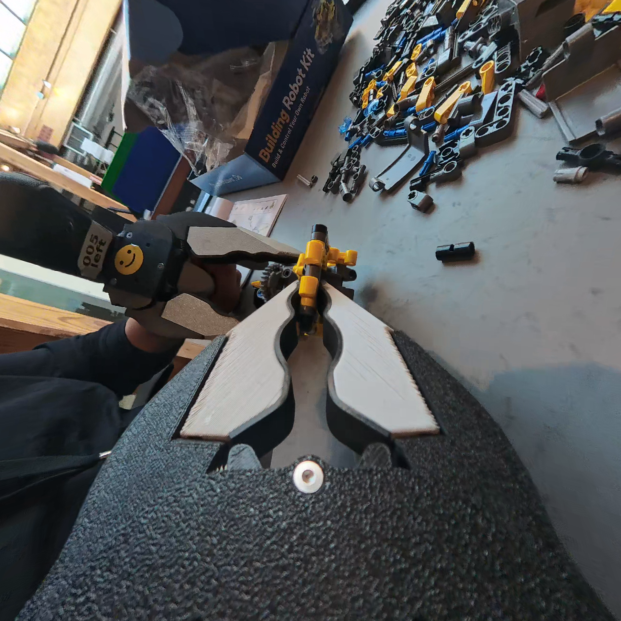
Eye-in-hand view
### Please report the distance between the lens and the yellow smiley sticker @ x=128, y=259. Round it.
Looking through the camera, the yellow smiley sticker @ x=128, y=259 is about 21 cm away.

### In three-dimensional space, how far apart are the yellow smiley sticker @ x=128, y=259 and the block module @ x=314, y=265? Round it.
The yellow smiley sticker @ x=128, y=259 and the block module @ x=314, y=265 sit about 17 cm from each other.

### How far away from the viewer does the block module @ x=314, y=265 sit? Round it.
From the viewpoint of this photo, the block module @ x=314, y=265 is 13 cm away.

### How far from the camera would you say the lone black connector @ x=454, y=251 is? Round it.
From the lens, the lone black connector @ x=454, y=251 is about 13 cm away.

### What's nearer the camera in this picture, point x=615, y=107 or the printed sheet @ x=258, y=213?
Of point x=615, y=107 and the printed sheet @ x=258, y=213, the one in front from the camera's view is point x=615, y=107.

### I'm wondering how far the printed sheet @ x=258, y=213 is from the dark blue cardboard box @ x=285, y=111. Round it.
The real-world distance between the dark blue cardboard box @ x=285, y=111 and the printed sheet @ x=258, y=213 is approximately 12 cm.

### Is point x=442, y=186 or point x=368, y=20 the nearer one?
Point x=442, y=186 and point x=368, y=20 differ in depth, and the closer of them is point x=442, y=186.

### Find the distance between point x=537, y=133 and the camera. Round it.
Seen from the camera, point x=537, y=133 lies at a depth of 13 cm.

